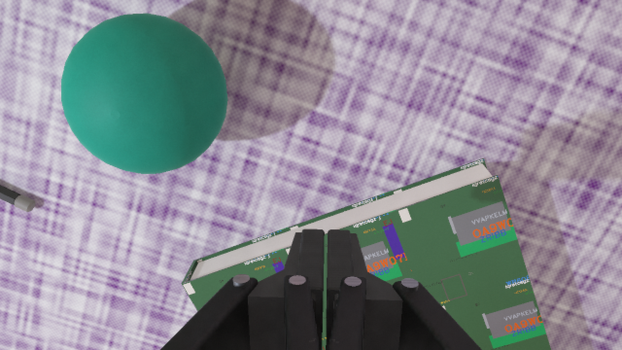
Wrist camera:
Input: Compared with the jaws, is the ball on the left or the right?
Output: Left.
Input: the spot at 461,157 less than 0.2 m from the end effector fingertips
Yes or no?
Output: Yes.
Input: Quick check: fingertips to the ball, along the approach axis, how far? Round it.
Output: Roughly 0.03 m.
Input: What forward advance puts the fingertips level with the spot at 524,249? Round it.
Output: Roughly 0.09 m.
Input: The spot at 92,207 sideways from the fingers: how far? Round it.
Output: Left by 0.13 m.
